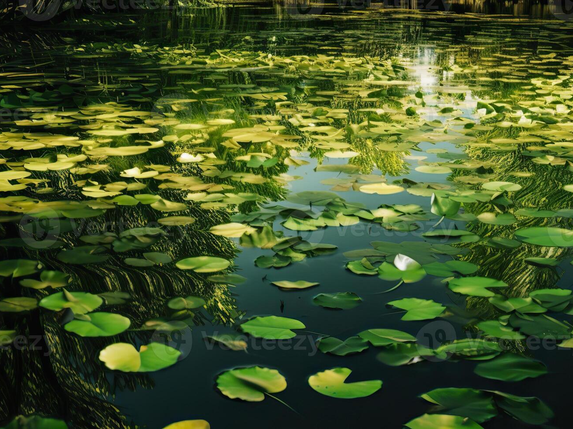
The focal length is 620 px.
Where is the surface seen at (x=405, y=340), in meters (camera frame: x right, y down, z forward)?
(0.22, 0.23, 1.14)

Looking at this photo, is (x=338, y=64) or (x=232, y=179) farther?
(x=338, y=64)

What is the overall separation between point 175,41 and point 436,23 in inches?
186

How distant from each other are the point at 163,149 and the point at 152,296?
121cm

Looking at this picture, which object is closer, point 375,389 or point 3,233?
point 375,389

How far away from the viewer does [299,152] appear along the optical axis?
8.10ft

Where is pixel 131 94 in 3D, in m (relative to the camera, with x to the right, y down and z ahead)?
(-0.92, -0.71, 3.65)

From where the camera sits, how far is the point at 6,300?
1250 millimetres

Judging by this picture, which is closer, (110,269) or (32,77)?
(110,269)

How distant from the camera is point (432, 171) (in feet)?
6.88

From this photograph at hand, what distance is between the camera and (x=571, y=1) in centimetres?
1337

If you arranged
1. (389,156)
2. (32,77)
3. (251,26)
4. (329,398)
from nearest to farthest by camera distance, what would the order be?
1. (329,398)
2. (389,156)
3. (32,77)
4. (251,26)

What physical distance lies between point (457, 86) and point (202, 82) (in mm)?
1709

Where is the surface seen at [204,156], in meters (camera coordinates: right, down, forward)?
(-0.30, -0.22, 2.29)

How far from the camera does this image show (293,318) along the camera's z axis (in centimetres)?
124

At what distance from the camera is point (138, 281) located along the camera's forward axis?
1364 mm

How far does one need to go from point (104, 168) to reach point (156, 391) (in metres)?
1.28

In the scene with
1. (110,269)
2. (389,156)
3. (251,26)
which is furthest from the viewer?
(251,26)

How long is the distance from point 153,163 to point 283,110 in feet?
3.69

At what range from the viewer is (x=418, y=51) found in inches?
248

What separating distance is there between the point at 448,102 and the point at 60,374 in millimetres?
2984

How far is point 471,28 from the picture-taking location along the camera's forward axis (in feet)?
28.7

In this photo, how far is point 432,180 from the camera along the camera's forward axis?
2145 mm
